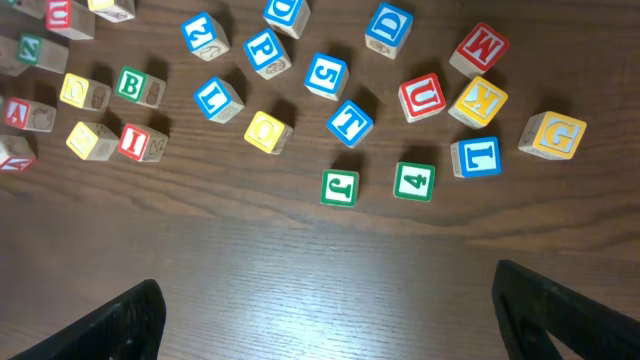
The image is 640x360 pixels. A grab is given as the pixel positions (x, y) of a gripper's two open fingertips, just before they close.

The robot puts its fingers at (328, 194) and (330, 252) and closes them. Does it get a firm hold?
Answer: No

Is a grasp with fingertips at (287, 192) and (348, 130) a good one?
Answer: No

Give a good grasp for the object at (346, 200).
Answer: [[315, 183], [370, 190]]

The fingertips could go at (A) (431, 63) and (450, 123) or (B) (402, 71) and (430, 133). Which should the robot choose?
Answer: B

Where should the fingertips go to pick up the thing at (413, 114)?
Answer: [[406, 61], [429, 142]]

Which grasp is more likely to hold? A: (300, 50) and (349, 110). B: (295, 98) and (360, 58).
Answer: B

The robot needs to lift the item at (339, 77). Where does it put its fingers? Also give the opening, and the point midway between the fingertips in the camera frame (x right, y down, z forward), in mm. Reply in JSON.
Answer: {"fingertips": [[321, 106], [338, 56]], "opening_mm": 49, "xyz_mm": [12, -91, 305]}

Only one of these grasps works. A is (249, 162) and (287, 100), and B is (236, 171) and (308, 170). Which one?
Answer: A

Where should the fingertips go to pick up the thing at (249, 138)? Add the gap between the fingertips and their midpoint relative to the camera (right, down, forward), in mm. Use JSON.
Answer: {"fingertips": [[243, 134], [304, 133]], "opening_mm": 63, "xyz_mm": [-42, -43, 316]}

